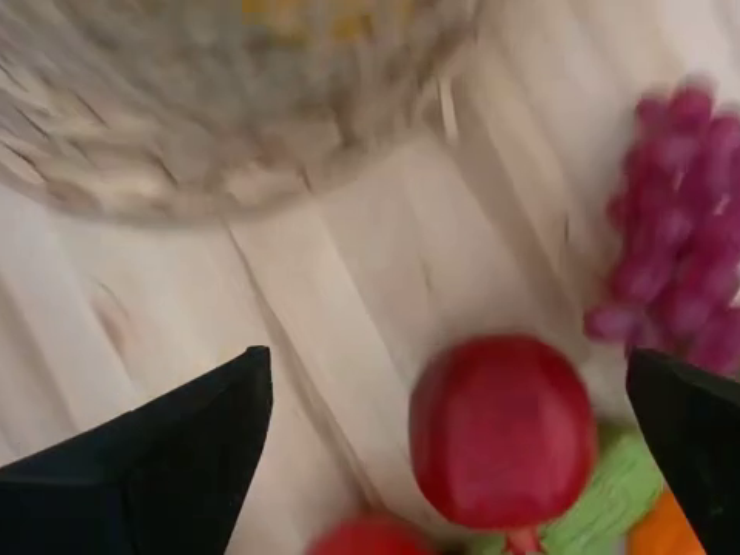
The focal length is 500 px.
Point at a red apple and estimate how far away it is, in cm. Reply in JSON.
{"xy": [501, 429], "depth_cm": 19.0}
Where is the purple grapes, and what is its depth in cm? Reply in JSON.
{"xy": [700, 232], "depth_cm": 19.1}
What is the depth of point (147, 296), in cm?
27.2
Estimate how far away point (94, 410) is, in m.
0.28
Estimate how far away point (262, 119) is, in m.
0.24
